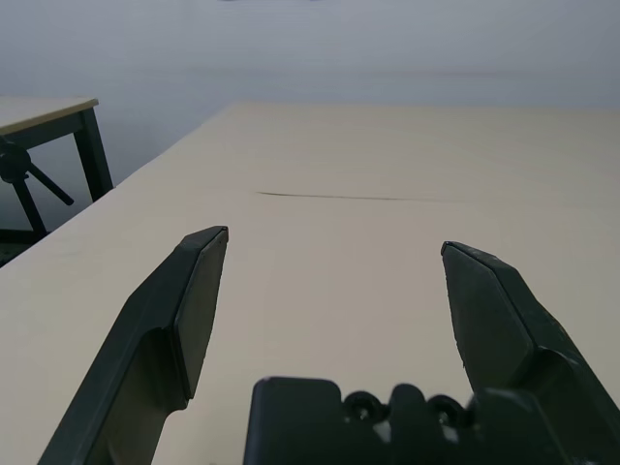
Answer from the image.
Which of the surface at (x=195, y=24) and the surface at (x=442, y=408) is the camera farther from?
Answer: The surface at (x=195, y=24).
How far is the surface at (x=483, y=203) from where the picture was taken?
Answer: 386 millimeters.
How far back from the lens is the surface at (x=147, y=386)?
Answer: 75 millimeters.
